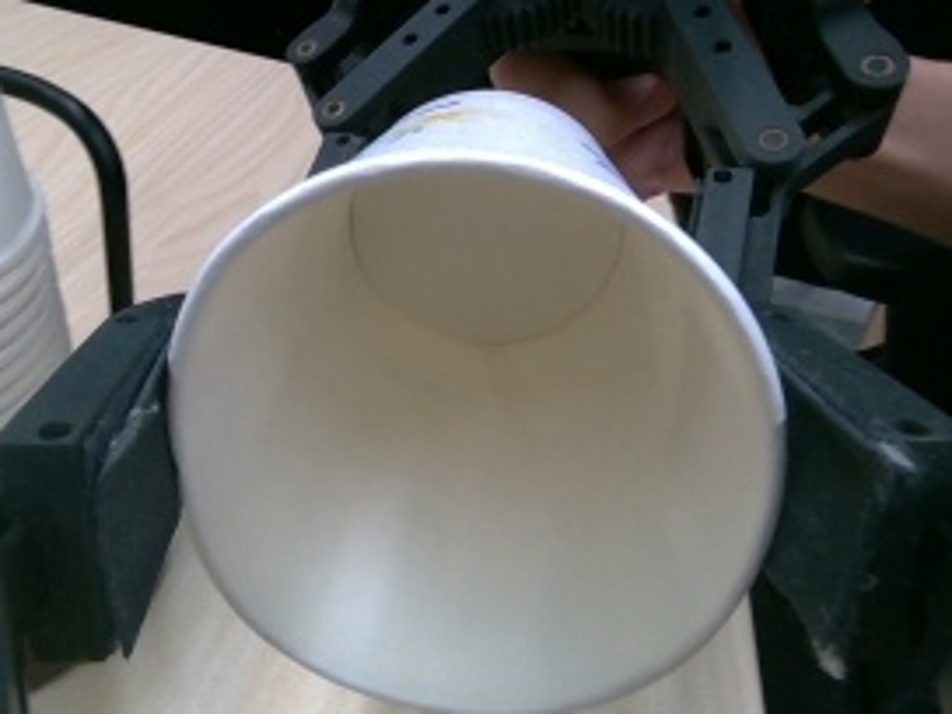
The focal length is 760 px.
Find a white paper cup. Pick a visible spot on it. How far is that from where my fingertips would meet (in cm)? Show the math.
Where the fingertips would meet: pixel (436, 344), depth ≈ 11.4 cm
White paper cup: pixel (477, 400), depth ≈ 13.5 cm
Ahead = object depth - fingertip depth = 13.5 - 11.4 = 2.1 cm
Right of the fingertips ≈ 0.9 cm
Down from the fingertips ≈ 1.1 cm
Total distance = sqrt(ahead^2 + right^2 + down^2) = sqrt(2.1^2 + 0.9^2 + 1.1^2) = 2.5 cm
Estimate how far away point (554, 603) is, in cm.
9.0
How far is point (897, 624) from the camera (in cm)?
6.8
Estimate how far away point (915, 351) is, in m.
0.372
